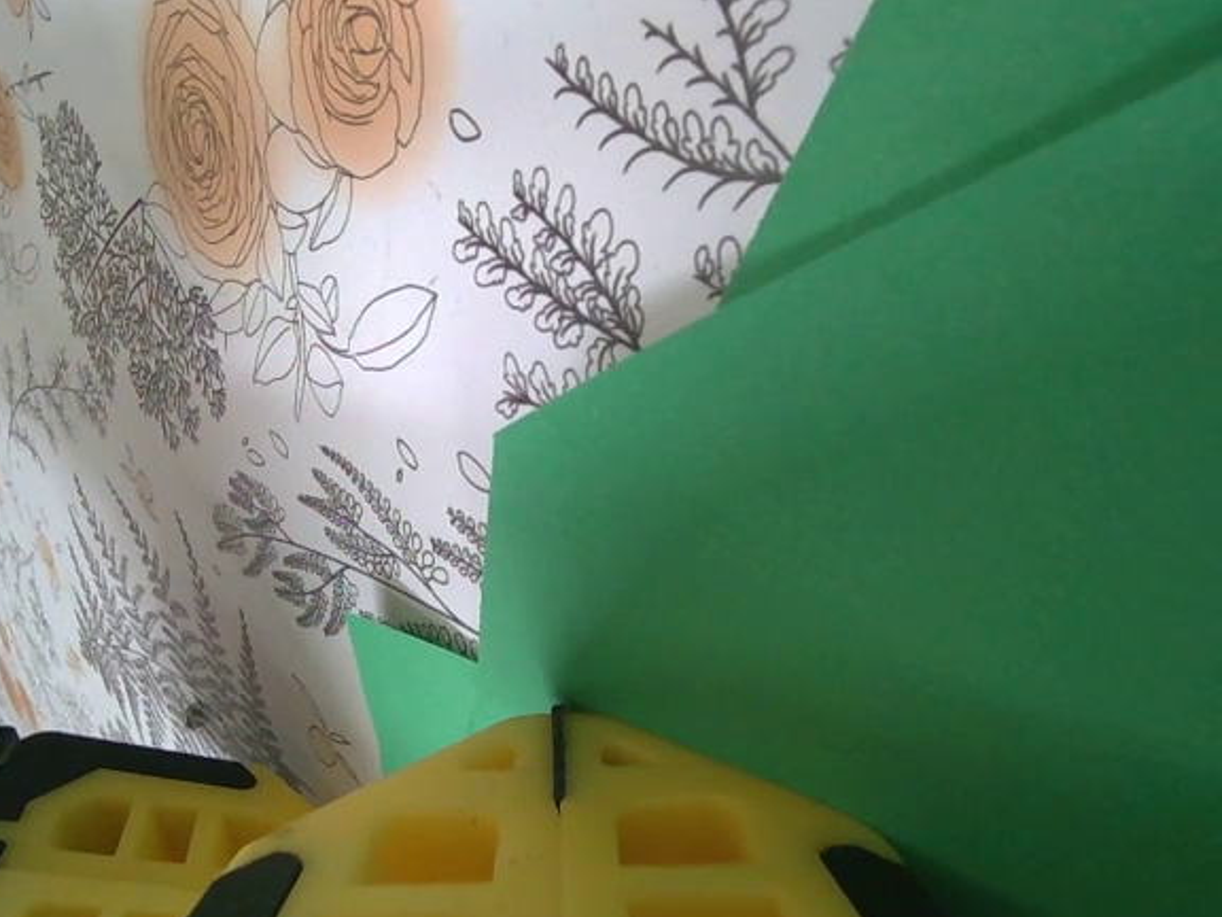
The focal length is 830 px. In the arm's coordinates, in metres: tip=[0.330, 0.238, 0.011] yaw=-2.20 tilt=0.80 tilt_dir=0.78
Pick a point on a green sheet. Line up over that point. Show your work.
Green sheet: at (419, 684)
Going straight down, the gripper lands at: (570, 747)
Error right in the image ≈ -0.029 m
Error up in the image ≈ -0.005 m, ignoring height (the point only appears above the landing spot because of the viewpoint)
Image right, in the arm's axes = (cos(yaw), sin(yaw)) = (cos(-2.20), sin(-2.20)) = (-0.589, -0.808)
Image up, in the arm's axes = (-sin(yaw), cos(yaw)) = (0.808, -0.589)
Move = error right × image right + error up × image up = -0.029 × (-0.589, -0.808) + (-0.005) × (0.808, -0.589) = (0.013, 0.026) m
Target = tip + move = (0.330, 0.238) + (0.013, 0.026) = (0.343, 0.264) m
Length of the move = √(0.013² + 0.026²) = 0.029 m
Already lined up (within 0.02 m)? 0.029 ≥ 0.02, so no
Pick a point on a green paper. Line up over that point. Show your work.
Green paper: at (875, 540)
Going straight down, the gripper lands at: (570, 747)
Error right in the image ≈ 0.032 m
Error up in the image ≈ 0.037 m
Image right, in the arm's axes = (cos(yaw), sin(yaw)) = (cos(-2.20), sin(-2.20)) = (-0.589, -0.808)
Image up, in the arm's axes = (-sin(yaw), cos(yaw)) = (0.808, -0.589)
Move = error right × image right + error up × image up = 0.032 × (-0.589, -0.808) + 0.037 × (0.808, -0.589) = (0.011, -0.048) m
Target = tip + move = (0.330, 0.238) + (0.011, -0.048) = (0.341, 0.190) m
Length of the move = √(0.011² + (-0.048)²) = 0.049 m
Already lined up (within 0.02 m)? 0.049 ≥ 0.02, so no
